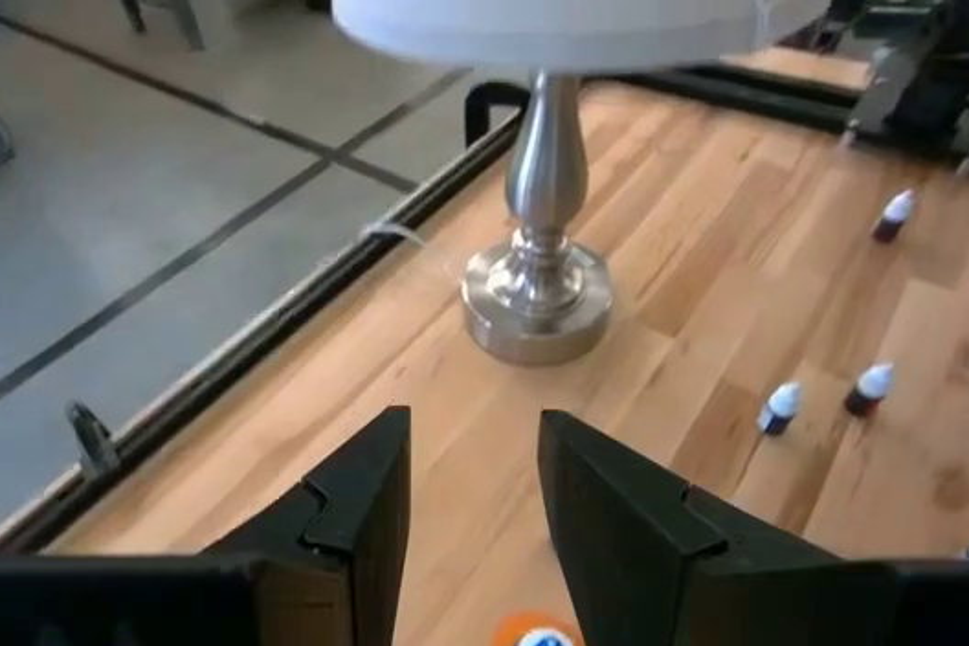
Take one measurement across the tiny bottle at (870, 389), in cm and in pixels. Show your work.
True size ≈ 4.6 cm
Endpoints: (852, 414), (889, 364)
Size in the image = sqrt((889 - 852)^2 + (414 - 364)^2) = 62 px
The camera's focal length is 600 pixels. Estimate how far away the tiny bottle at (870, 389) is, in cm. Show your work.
Depth = focal length * true size / size in the image = 600 * 4.6 / 62 = 44.5 cm
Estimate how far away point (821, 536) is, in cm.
37.9
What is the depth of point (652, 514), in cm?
6.8
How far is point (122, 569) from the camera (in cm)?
3.4
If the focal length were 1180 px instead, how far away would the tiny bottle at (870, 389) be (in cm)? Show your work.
Depth = focal length * true size / size in the image = 1180 * 4.6 / 62 = 87.5 cm
